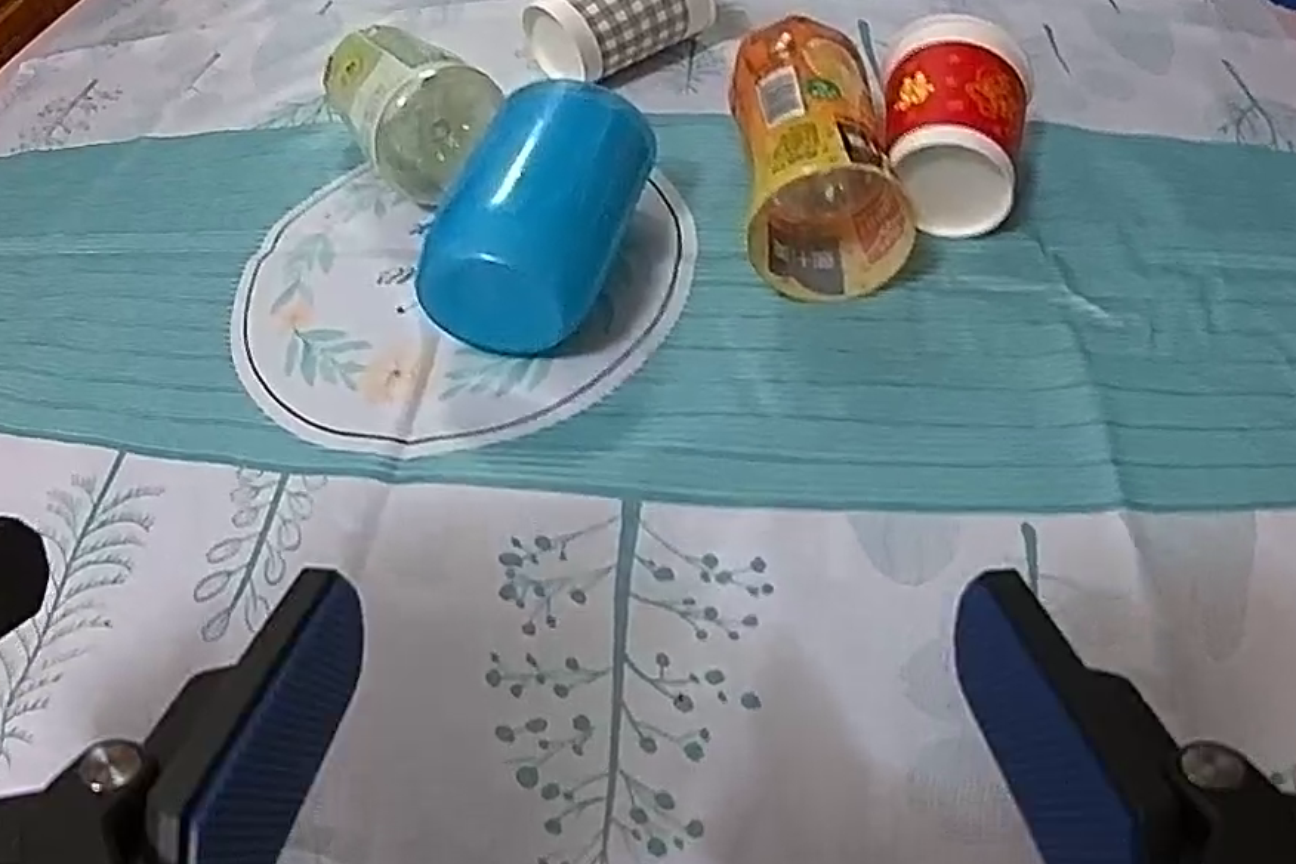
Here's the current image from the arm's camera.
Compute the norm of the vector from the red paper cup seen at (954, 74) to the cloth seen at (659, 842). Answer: roughly 303 millimetres
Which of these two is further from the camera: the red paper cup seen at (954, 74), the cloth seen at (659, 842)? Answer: the red paper cup
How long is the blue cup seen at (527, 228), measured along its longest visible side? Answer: roughly 113 millimetres
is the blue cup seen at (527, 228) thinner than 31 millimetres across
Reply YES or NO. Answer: NO
